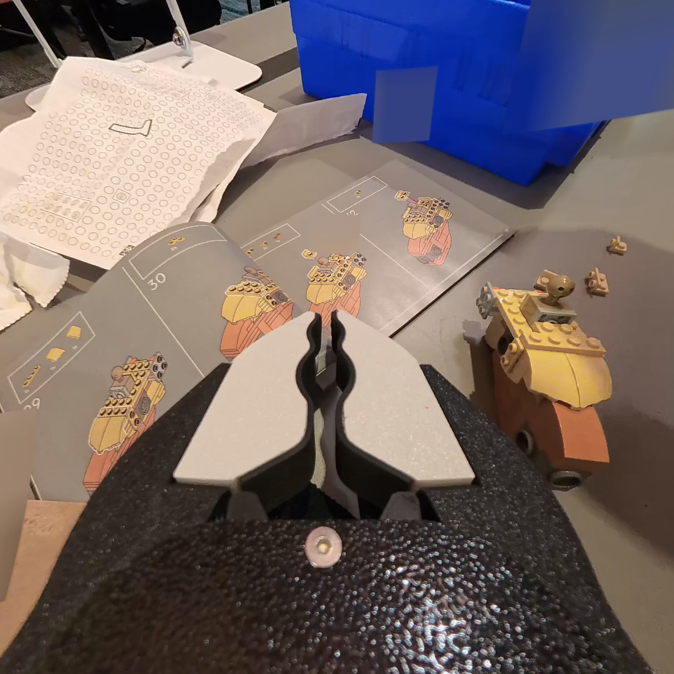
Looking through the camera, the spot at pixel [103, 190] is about 21.5 centimeters away.
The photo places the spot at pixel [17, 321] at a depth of 18.8 centimeters.
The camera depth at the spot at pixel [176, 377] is 14.5 centimeters.
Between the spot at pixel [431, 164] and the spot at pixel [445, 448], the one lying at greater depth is the spot at pixel [431, 164].
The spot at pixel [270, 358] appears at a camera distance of 9.6 centimeters.
